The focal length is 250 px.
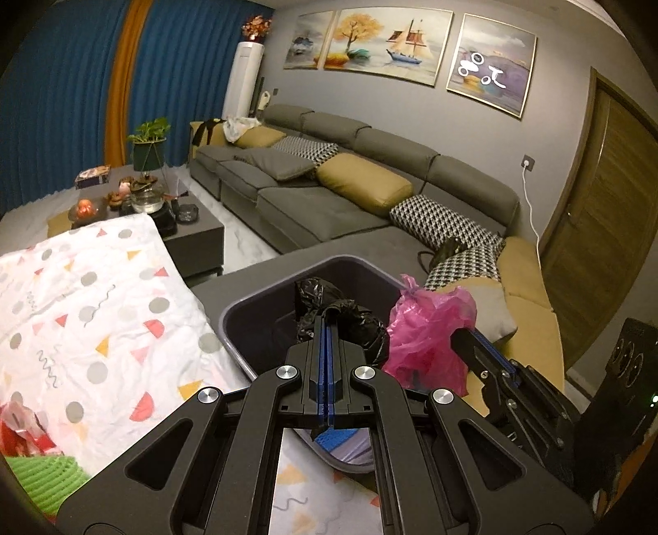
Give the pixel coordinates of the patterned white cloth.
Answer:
[82, 296]

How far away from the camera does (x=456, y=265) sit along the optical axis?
31.50 inches

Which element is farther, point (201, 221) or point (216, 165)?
point (216, 165)

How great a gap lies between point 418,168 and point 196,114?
8.874 feet

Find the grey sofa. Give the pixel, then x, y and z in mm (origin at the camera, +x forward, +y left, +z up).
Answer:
(329, 206), at (1452, -15, 328)

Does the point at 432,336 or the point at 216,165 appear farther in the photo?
the point at 216,165

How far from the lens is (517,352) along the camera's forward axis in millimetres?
412

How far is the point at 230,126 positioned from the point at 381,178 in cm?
171.7

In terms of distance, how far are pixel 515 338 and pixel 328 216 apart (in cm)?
105.7

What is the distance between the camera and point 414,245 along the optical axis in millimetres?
1269

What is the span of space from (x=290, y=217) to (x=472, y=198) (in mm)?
1122

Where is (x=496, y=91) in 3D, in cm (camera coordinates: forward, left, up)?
(112.4, -116.9, 118.0)

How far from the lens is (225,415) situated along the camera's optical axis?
6.3cm

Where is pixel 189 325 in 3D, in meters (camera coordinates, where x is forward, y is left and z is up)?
(0.278, 0.174, -0.080)

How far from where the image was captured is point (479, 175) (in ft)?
4.389

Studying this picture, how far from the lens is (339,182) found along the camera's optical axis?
162.6cm

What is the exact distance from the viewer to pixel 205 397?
0.207 feet

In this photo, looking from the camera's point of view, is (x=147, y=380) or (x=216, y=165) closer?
(x=147, y=380)

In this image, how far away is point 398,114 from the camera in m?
1.698

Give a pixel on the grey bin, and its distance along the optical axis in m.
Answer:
(247, 307), 0.281 m

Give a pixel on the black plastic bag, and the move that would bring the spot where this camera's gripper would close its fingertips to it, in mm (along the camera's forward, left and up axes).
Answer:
[362, 329], offset (2, -19, -2)
